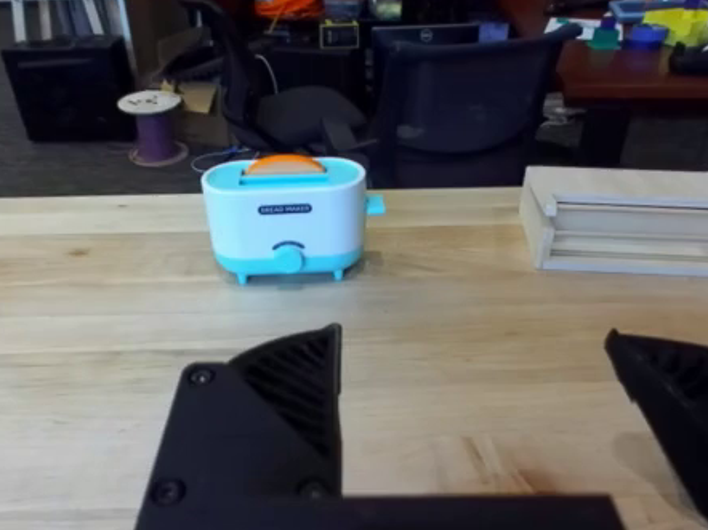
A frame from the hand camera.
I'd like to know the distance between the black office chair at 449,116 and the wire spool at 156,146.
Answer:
~2139 mm.
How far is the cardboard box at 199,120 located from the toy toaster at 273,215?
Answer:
~2991 mm.
